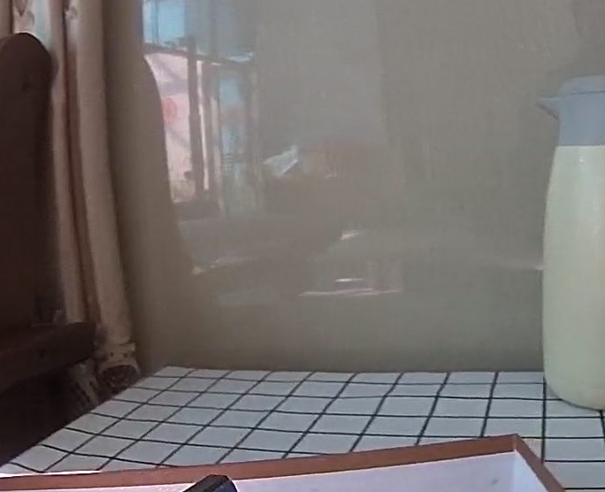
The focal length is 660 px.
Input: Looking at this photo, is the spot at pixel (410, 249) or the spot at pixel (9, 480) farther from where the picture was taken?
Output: The spot at pixel (410, 249)
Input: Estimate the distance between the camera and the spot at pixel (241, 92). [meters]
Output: 0.714 meters
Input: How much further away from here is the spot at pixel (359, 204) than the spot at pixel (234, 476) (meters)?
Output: 0.317 meters
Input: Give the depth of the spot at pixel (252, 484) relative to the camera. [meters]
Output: 0.360 meters
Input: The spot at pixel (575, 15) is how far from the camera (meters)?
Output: 0.578 meters
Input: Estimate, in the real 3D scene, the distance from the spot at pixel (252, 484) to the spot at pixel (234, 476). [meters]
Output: 0.011 meters
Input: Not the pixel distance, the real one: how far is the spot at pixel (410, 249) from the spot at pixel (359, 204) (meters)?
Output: 0.070 meters
